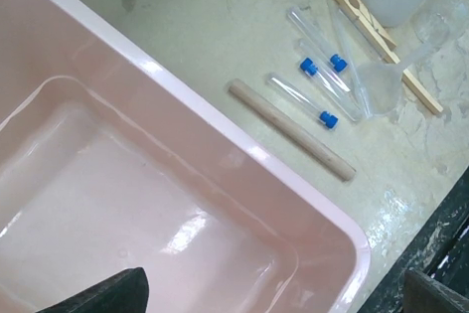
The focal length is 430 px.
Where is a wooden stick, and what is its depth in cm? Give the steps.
Position in the image: (240, 90)
Endpoints: (230, 82), (352, 177)
Span in the image = √((352 - 230)² + (177 - 82)²) = 155 px
Real span ≈ 15.3 cm
Distance = focal length × real span / span in the image = 430 × 15.3 / 155 = 42.4 cm
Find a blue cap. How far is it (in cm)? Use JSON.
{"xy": [325, 116], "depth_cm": 43.9}
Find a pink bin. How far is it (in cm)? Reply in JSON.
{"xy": [62, 171], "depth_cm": 36.7}
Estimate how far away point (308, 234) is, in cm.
32.4
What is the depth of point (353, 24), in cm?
47.1
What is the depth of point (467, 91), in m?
0.506
